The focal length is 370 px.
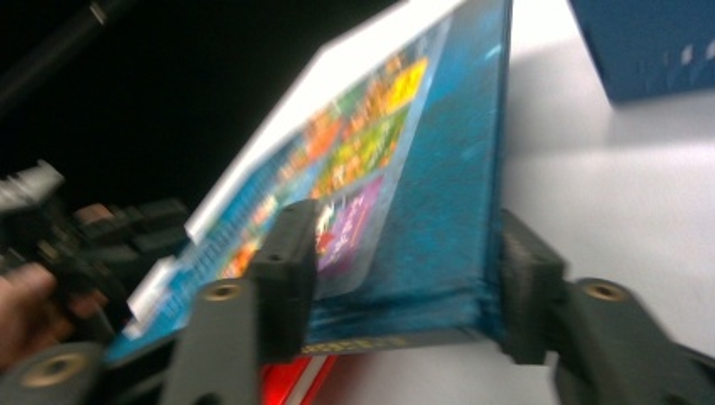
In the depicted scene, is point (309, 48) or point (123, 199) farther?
point (309, 48)

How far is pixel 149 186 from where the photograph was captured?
1.12 meters

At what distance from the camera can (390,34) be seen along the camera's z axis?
1.354 feet

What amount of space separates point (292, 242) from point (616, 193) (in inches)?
4.70

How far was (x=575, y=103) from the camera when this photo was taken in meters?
0.17

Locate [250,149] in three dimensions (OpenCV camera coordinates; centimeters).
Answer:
(-14.9, -7.4, 51.1)

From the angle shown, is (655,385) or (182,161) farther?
(182,161)

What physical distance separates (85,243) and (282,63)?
1212 millimetres

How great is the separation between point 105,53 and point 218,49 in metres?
0.33

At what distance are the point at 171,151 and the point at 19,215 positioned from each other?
95.8 centimetres

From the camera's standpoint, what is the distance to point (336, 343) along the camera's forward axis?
0.09 meters

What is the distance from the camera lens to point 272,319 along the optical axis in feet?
0.25

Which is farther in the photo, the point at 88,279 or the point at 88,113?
the point at 88,113

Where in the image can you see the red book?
(290, 375)

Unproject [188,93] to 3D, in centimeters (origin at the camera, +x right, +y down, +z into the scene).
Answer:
(-54.4, -35.0, 117.5)

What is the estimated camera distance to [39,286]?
0.873 feet

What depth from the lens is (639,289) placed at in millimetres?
109

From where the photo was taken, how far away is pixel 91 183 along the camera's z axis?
40.45 inches
